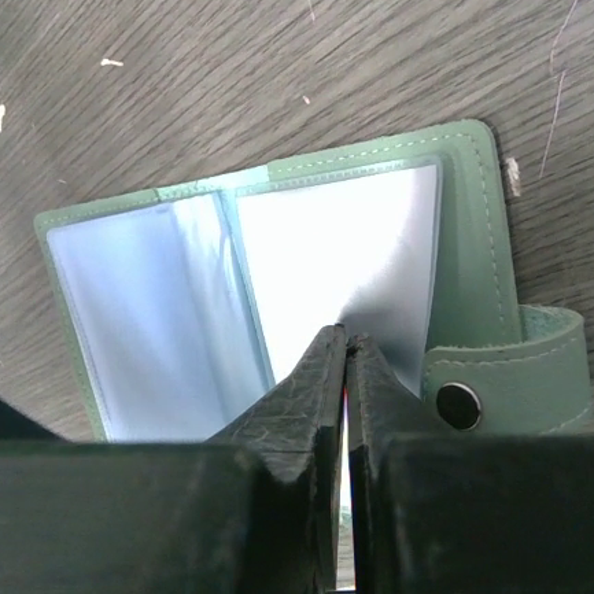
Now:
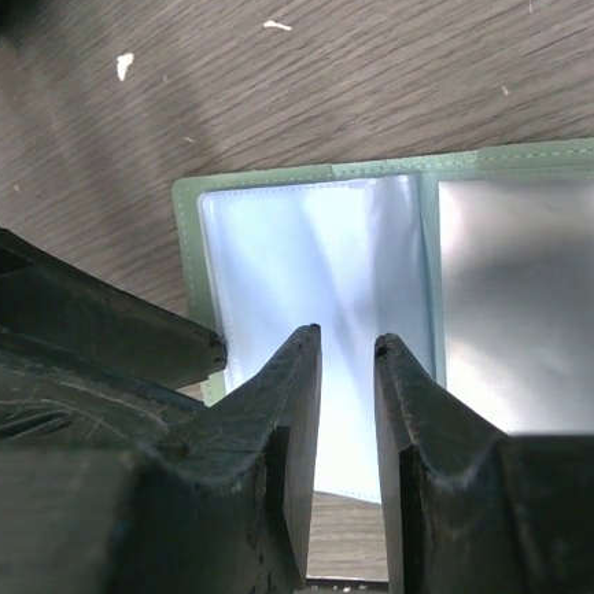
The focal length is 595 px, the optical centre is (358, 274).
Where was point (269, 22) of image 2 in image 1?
[105, 60]
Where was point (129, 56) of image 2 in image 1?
[2, 108]
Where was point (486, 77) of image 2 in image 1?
[288, 89]
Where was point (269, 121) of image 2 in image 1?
[121, 155]
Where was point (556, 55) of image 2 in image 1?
[342, 59]
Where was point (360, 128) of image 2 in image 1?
[195, 152]
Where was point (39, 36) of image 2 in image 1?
out of view
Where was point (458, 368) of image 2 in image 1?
hidden
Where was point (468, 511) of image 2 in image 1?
on the gripper
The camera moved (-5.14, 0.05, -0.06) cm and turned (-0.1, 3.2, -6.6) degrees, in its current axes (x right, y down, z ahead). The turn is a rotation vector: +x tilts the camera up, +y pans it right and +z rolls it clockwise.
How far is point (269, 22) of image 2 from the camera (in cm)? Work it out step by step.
Match in image 1: (105, 60)
Lens distortion: small
Corrected for the turn = (105, 60) rotated by (0.1, -3.2, 6.6) degrees = (92, 23)
Parallax in x = 92 - 269 = -177 px
Pixels from centre = 92 - 358 = -266 px
Depth = (focal length * move right - pixels from centre * move ahead) / parallax = (595 * (-5.14) - (-266) * (-0.06)) / (-177) = (-3058.3 - 15.96) / (-177) = -3074.26 / (-177) = 17.4 cm
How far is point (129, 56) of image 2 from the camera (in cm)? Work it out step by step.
Match in image 1: (2, 108)
Lens distortion: small
Corrected for the turn = (2, 108) rotated by (0.1, -3.2, 6.6) degrees = (-22, 58)
Parallax in x = -22 - 129 = -151 px
Pixels from centre = -22 - 358 = -380 px
Depth = (focal length * move right - pixels from centre * move ahead) / parallax = (595 * (-5.14) - (-380) * (-0.06)) / (-151) = (-3058.3 - 22.8) / (-151) = -3081.1 / (-151) = 20.4 cm
